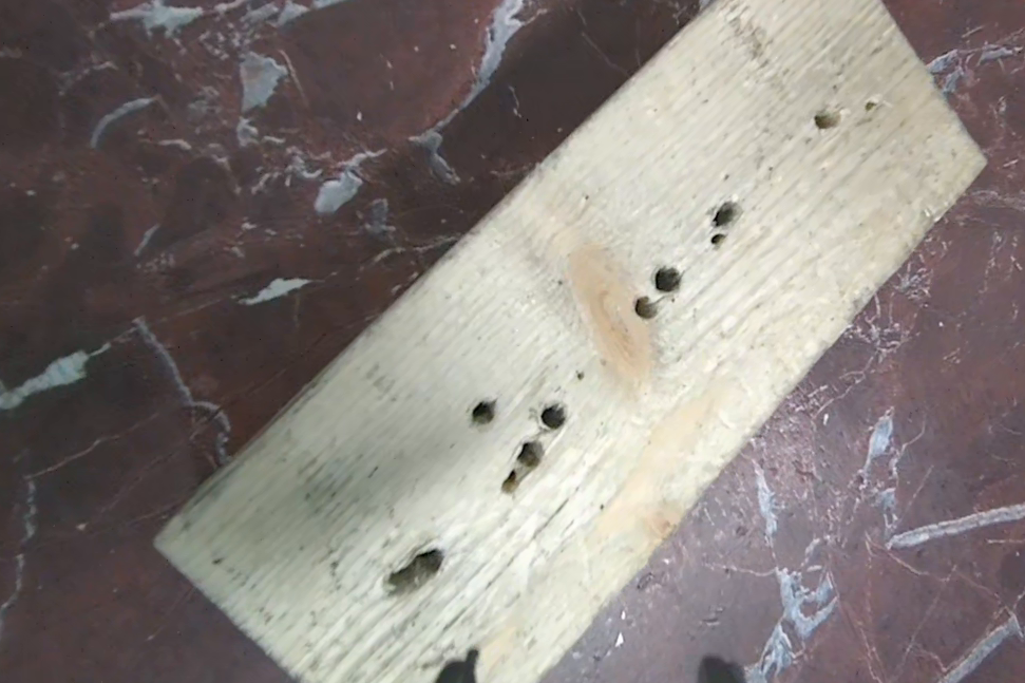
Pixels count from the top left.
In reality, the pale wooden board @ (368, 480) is 0.078 m wide.
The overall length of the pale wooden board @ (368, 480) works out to 0.199 m.
